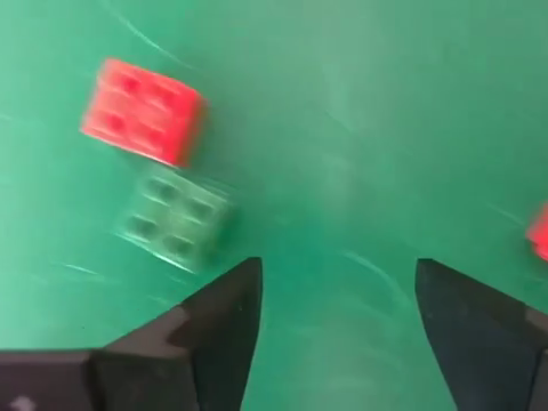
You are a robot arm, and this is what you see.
<question>In a top-to-bottom list of what's in the photo, would the red block seen at (145, 109) be placed after the green block seen at (172, 224)?</question>
<answer>no</answer>
<question>Fill the blank with right or left so the sentence is correct for the camera view: 'The gripper is not to the ___ of the red block seen at (145, 109).'</question>
<answer>left</answer>
<question>If the photo is rotated 90 degrees clockwise, which ends up farther left: the red block seen at (145, 109) or the green block seen at (172, 224)?</question>
<answer>the green block</answer>
